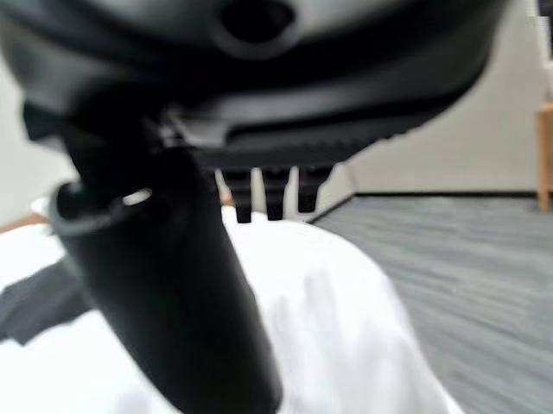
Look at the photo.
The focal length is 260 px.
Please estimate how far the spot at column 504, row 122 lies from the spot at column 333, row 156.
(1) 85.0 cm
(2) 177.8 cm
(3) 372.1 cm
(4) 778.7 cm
2
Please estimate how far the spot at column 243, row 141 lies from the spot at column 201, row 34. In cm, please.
2.4 cm
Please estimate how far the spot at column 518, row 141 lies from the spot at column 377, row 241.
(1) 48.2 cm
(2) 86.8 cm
2
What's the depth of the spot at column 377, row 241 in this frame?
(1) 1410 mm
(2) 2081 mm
1
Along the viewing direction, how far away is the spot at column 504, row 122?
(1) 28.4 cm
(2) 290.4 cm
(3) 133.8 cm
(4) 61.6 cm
3
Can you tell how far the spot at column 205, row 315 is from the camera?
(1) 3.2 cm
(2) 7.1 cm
2
